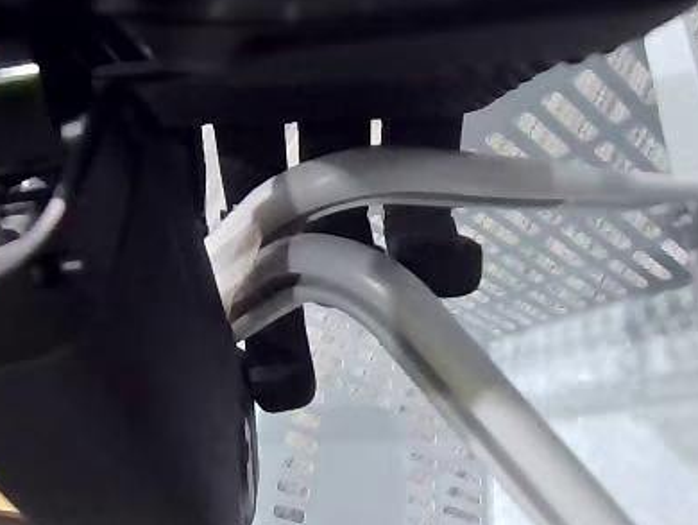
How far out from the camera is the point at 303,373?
126 mm

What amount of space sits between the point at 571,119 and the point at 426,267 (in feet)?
0.450

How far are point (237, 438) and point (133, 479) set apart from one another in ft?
0.069

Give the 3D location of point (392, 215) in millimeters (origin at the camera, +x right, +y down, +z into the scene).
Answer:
(10, -11, 130)

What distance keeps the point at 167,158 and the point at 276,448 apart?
0.257 m

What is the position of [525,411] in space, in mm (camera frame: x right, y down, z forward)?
(27, 23, 92)

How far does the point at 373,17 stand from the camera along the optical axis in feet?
0.167

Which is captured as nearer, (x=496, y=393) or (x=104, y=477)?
(x=104, y=477)

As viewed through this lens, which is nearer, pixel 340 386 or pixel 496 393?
pixel 496 393

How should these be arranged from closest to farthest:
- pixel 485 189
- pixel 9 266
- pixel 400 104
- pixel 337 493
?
pixel 9 266 → pixel 400 104 → pixel 485 189 → pixel 337 493

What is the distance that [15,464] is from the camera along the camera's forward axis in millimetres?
58

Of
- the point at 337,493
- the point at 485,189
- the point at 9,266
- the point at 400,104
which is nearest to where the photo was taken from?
the point at 9,266

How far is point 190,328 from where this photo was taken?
66mm

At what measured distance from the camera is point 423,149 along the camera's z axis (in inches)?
3.74

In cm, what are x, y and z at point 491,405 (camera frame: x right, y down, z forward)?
(2.2, 2.3, 9.1)

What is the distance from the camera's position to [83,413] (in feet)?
0.179

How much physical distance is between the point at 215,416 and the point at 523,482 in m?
0.051

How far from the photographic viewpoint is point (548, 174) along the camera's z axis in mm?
114

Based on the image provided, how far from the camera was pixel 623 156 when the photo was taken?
0.777ft

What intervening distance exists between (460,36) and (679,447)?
0.270 m

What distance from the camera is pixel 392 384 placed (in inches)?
13.70

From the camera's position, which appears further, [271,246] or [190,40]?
[271,246]
